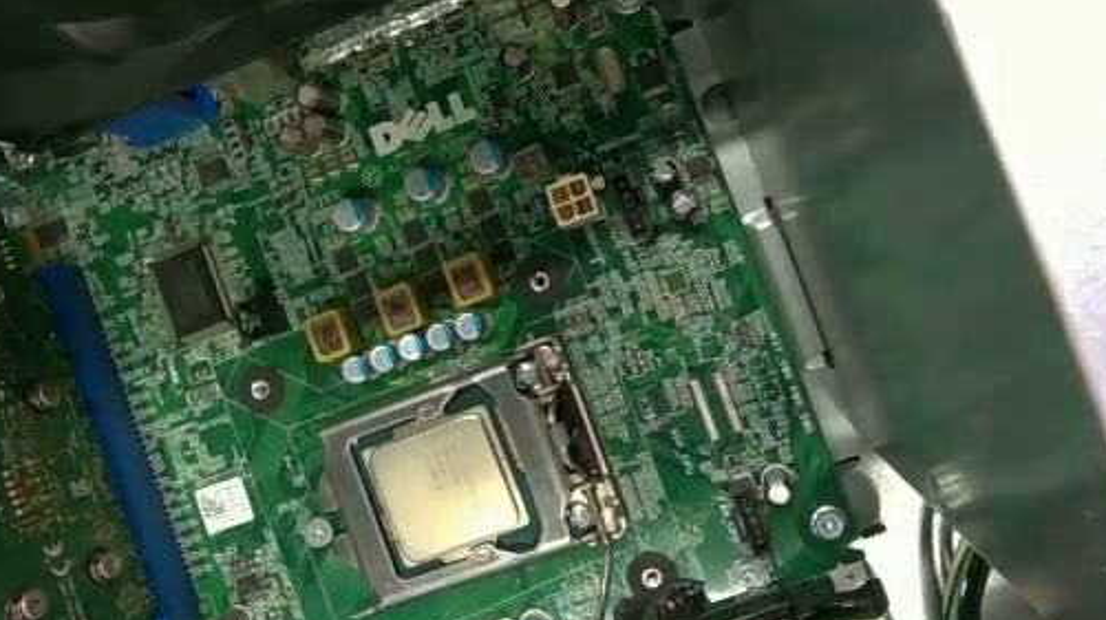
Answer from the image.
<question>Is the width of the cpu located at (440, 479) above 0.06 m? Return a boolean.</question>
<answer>False</answer>
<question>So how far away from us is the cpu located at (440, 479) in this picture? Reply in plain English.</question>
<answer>0.21 m or so.</answer>
